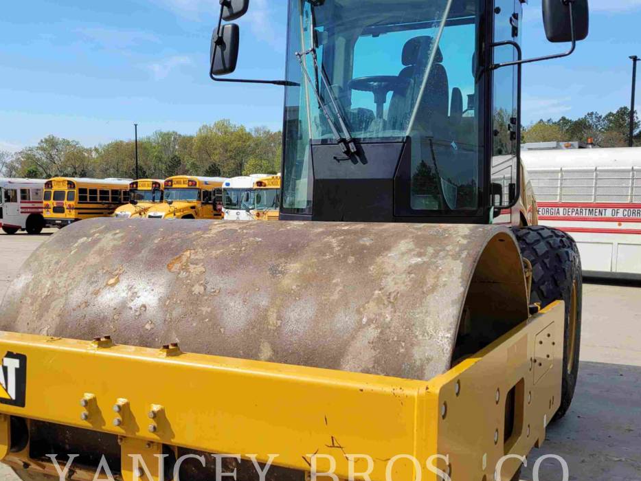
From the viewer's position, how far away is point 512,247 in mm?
2539

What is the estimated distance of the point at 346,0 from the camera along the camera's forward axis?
12.9 feet

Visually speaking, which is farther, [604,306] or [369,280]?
[604,306]

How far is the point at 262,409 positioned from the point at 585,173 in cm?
1324

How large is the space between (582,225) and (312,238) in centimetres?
1240

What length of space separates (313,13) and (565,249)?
2195 millimetres

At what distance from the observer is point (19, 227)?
29325mm

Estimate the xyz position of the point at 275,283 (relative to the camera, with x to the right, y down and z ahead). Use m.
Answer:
(-0.15, 0.14, 2.35)

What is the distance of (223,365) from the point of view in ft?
6.28

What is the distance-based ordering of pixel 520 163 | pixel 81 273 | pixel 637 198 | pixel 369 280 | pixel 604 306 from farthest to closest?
pixel 637 198
pixel 604 306
pixel 520 163
pixel 81 273
pixel 369 280

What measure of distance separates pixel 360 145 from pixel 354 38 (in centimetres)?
61

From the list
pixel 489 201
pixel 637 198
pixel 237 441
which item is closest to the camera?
pixel 237 441

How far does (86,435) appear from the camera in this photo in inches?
98.3

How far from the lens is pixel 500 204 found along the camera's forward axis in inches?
158

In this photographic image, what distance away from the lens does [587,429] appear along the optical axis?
4556 millimetres

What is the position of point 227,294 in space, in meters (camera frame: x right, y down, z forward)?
(-0.31, 0.18, 2.38)

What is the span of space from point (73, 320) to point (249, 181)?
1007 inches

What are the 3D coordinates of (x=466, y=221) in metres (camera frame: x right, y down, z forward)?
(0.73, -0.09, 3.69)

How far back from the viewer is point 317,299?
2244mm

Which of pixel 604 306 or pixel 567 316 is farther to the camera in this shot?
pixel 604 306

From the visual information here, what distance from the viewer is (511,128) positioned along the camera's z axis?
4.36 metres

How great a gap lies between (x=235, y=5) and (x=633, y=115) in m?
35.1

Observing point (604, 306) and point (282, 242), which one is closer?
point (282, 242)
